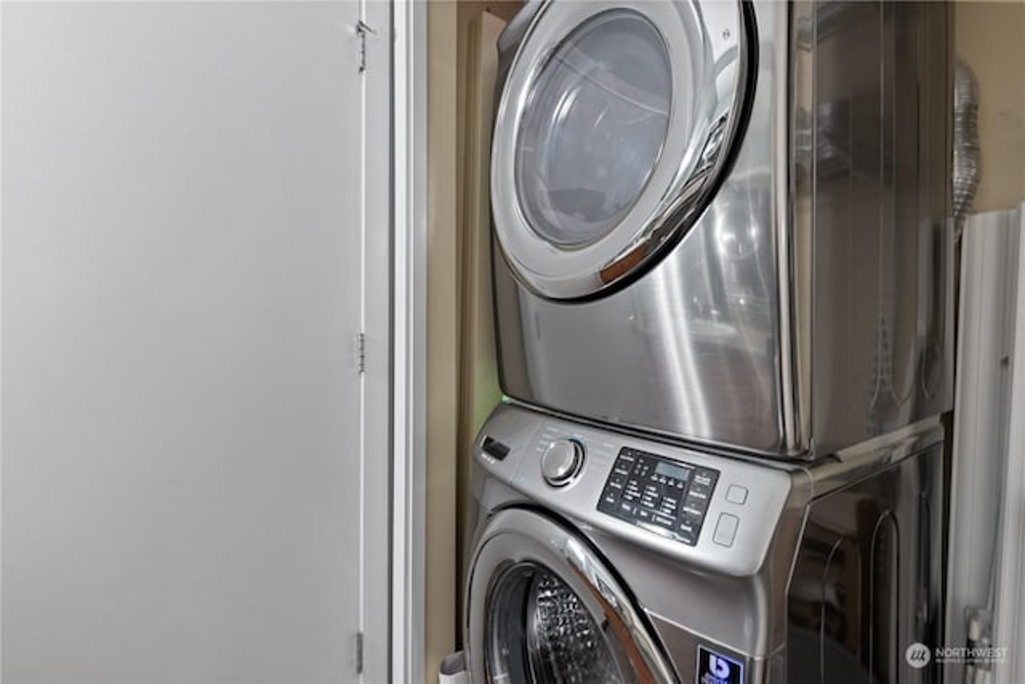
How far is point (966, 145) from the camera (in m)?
1.178
